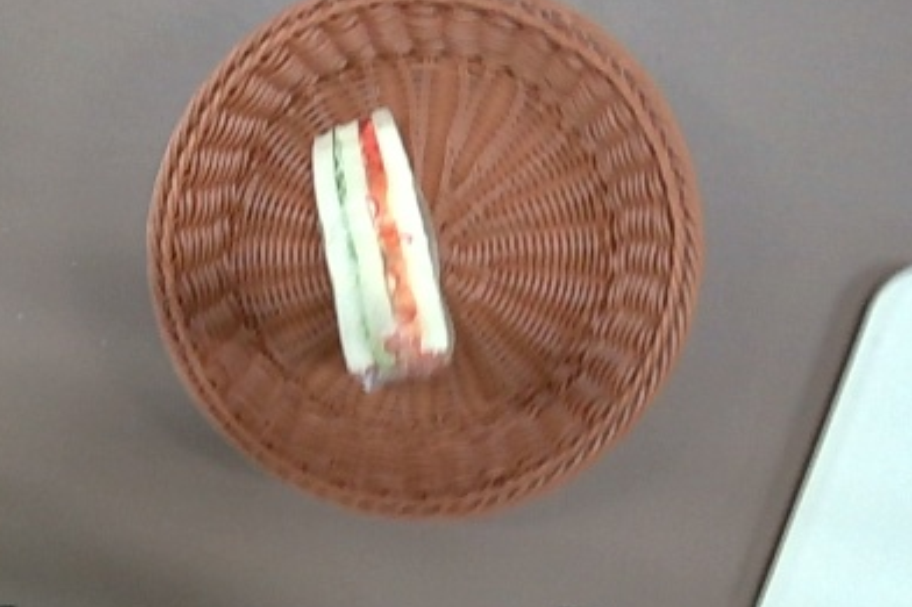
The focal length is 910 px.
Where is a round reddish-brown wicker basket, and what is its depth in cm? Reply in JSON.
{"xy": [545, 140], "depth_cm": 50.4}
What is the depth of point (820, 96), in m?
0.507
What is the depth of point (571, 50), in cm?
45.3
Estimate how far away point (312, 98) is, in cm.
50.3
